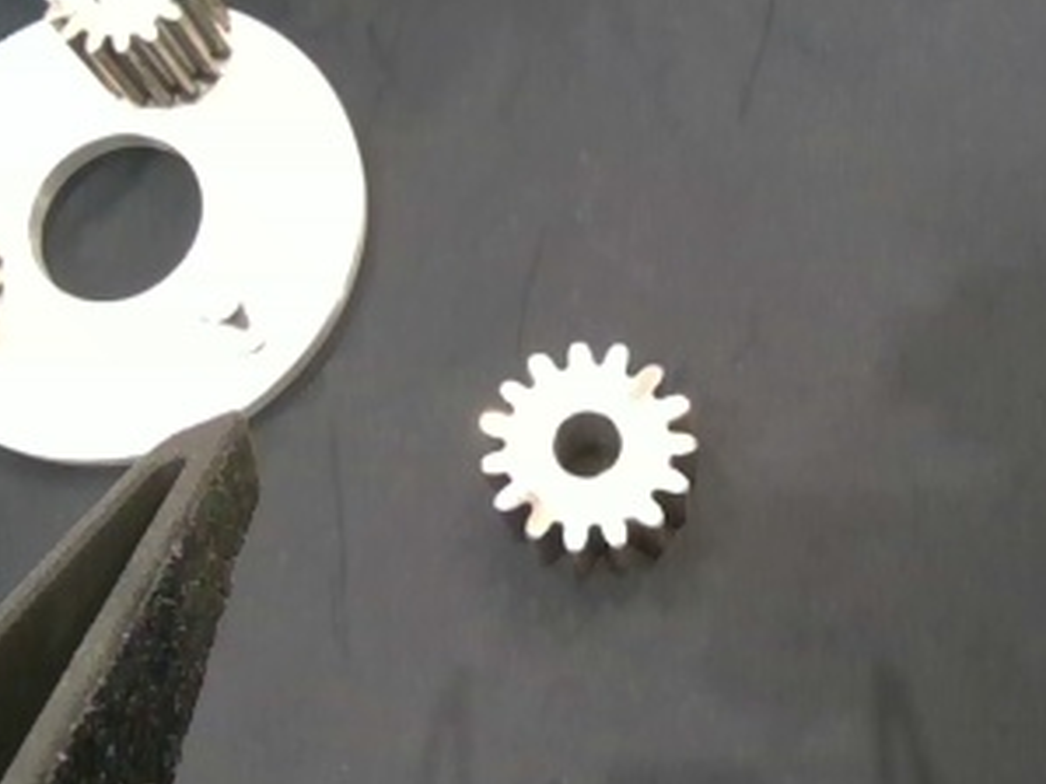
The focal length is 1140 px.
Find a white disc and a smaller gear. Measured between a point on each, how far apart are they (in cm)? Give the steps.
White disc: pixel (89, 376), depth: about 30.5 cm
Smaller gear: pixel (585, 467), depth: about 27.8 cm
Gap in the image plane: about 13.6 cm
Depth gap = 30.5 - 27.8 = 2.7 cm
Distance = sqrt(gap in the image plane^2 + depth gap^2) = sqrt(13.6^2 + 2.7^2) = 13.9 cm
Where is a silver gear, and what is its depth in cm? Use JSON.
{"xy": [134, 5], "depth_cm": 29.5}
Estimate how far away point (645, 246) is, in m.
0.306
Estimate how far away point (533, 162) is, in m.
0.314
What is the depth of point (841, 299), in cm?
29.8
